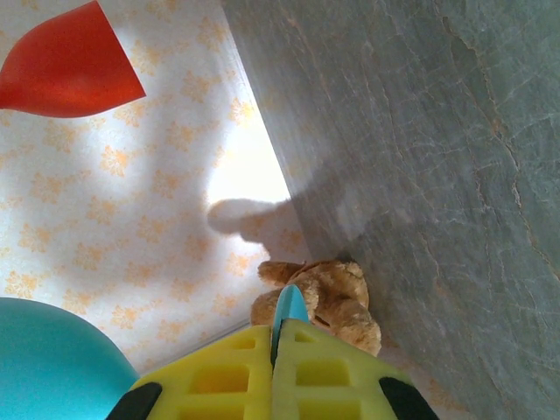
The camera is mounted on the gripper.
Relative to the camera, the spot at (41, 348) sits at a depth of 112 millimetres.
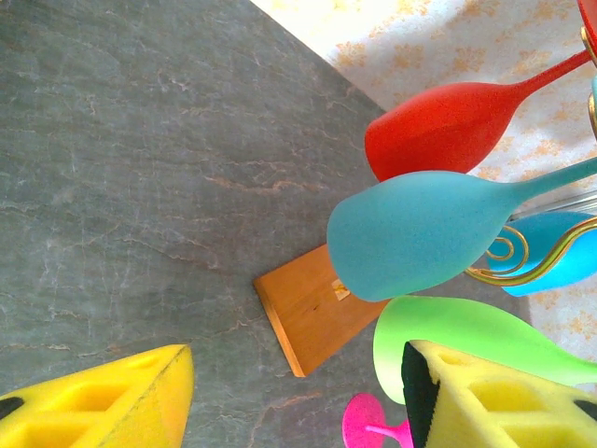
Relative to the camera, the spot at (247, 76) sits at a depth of 507 millimetres.
